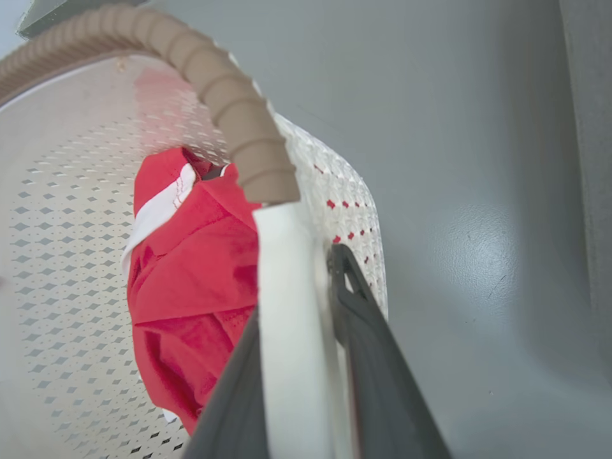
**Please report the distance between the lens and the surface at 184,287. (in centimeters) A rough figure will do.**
16 centimeters

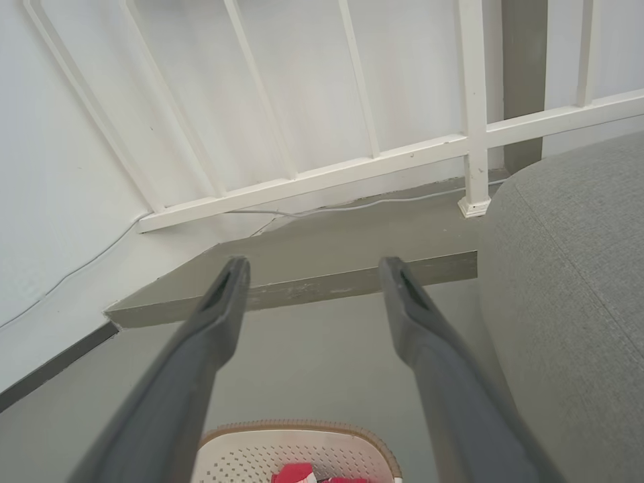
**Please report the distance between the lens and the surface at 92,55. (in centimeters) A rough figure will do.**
69 centimeters

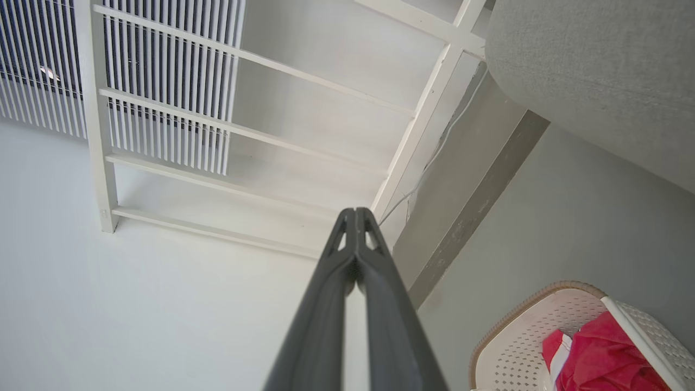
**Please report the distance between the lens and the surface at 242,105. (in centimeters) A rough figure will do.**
93 centimeters

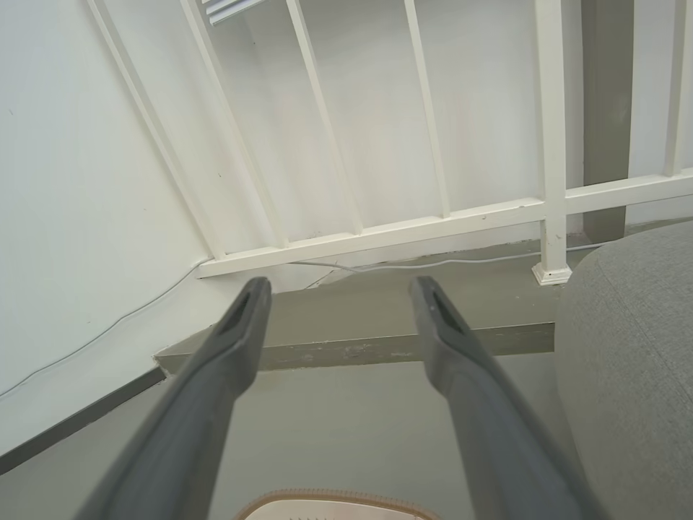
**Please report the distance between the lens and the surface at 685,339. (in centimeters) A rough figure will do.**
27 centimeters

